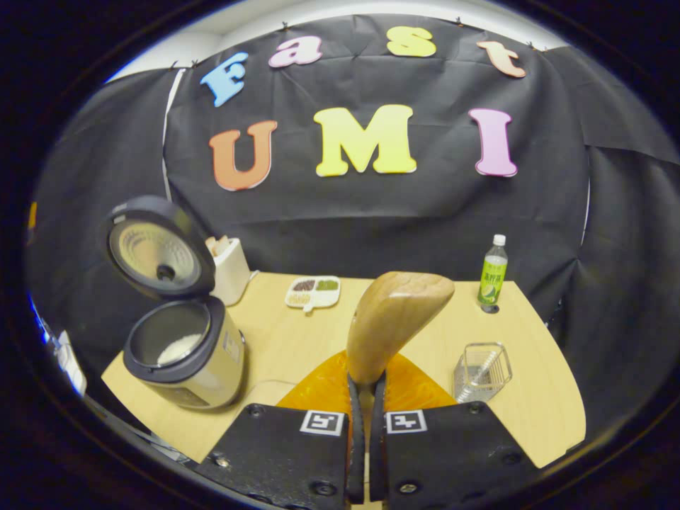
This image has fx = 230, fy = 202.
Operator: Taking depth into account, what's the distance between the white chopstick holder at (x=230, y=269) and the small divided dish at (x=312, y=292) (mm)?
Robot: 262 mm
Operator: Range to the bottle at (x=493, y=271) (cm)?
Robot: 46.1 cm
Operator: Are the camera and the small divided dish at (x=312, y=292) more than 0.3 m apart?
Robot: Yes
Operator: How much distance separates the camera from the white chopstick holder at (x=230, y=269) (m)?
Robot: 0.620 m
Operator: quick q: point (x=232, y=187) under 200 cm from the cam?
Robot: Yes
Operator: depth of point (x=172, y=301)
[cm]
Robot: 37.4 cm
